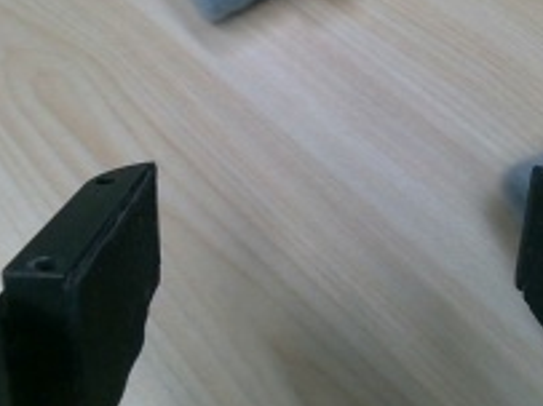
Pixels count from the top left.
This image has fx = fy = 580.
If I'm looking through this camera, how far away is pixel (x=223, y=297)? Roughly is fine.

approximately 0.14 m

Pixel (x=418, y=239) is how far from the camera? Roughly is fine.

approximately 0.14 m

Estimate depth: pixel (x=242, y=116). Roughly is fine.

approximately 0.15 m

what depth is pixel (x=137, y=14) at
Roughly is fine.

approximately 0.17 m

